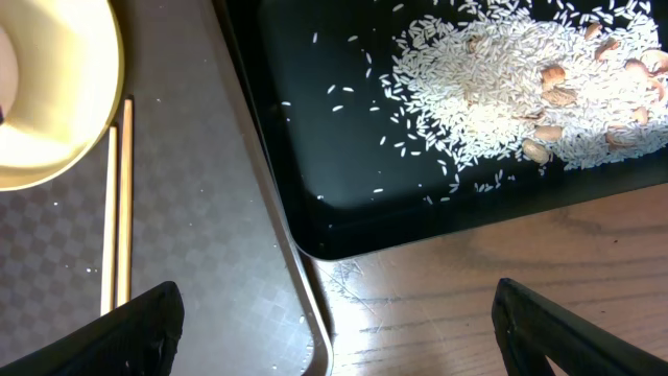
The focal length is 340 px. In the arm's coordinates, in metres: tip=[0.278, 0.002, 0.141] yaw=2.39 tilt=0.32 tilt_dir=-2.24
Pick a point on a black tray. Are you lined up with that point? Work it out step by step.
Black tray: at (330, 162)
Spot straight below the gripper: (337, 211)
Error right in the image ≈ -0.006 m
Error up in the image ≈ 0.036 m
Image right, in the arm's axes = (cos(yaw), sin(yaw)) = (cos(2.39), sin(2.39)) = (-0.731, 0.683)
Image up, in the arm's axes = (-sin(yaw), cos(yaw)) = (-0.683, -0.731)
Move = error right × image right + error up × image up = -0.006 × (-0.731, 0.683) + 0.036 × (-0.683, -0.731) = (-0.020, -0.030) m
New position = tip + move = (0.278, 0.002) + (-0.020, -0.030) = (0.258, -0.028) m
Length of the move = √((-0.020)² + (-0.030)²) = 0.036 m
Lined up (within 0.02 m)? 0.036 ≥ 0.02, so no
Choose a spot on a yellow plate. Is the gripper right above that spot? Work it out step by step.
Yellow plate: at (64, 32)
Spot straight below the gripper: (337, 211)
Error right in the image ≈ -0.186 m
Error up in the image ≈ 0.122 m
Image right, in the arm's axes = (cos(yaw), sin(yaw)) = (cos(2.39), sin(2.39)) = (-0.731, 0.683)
Image up, in the arm's axes = (-sin(yaw), cos(yaw)) = (-0.683, -0.731)
Move = error right × image right + error up × image up = -0.186 × (-0.731, 0.683) + 0.122 × (-0.683, -0.731) = (0.053, -0.216) m
New position = tip + move = (0.278, 0.002) + (0.053, -0.216) = (0.331, -0.214) m
Length of the move = √(0.053² + (-0.216)²) = 0.222 m
Lined up (within 0.02 m)? 0.222 ≥ 0.02, so no
